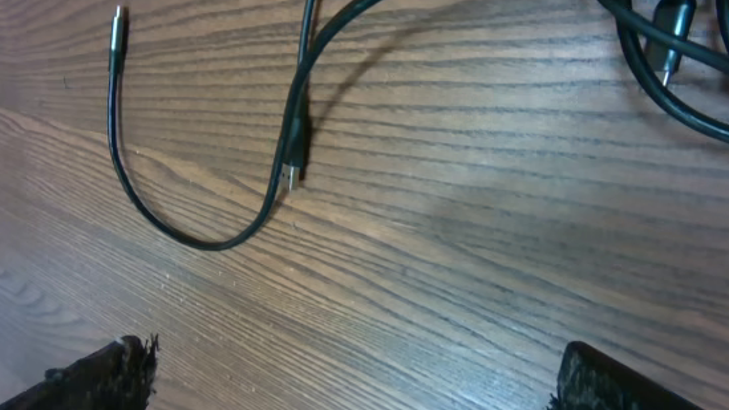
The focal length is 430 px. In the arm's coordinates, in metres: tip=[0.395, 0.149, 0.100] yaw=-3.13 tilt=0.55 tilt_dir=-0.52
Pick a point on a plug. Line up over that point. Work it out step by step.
Plug: at (677, 4)
Where the gripper would land: (477, 248)
Error right in the picture ≈ 0.062 m
Error up in the picture ≈ 0.091 m
Picture right, in the arm's axes = (cos(yaw), sin(yaw)) = (cos(-3.13), sin(-3.13)) = (-1.000, -0.012)
Picture up, in the arm's axes = (-sin(yaw), cos(yaw)) = (0.012, -1.000)
Move = error right × picture right + error up × picture up = 0.062 × (-1.000, -0.012) + 0.091 × (0.012, -1.000) = (-0.061, -0.092) m
Target = tip + move = (0.395, 0.149) + (-0.061, -0.092) = (0.334, 0.057) m
Length of the move = √((-0.061)² + (-0.092)²) = 0.110 m
Lined up to begin with (within 0.02 m)? 0.110 ≥ 0.02, so no
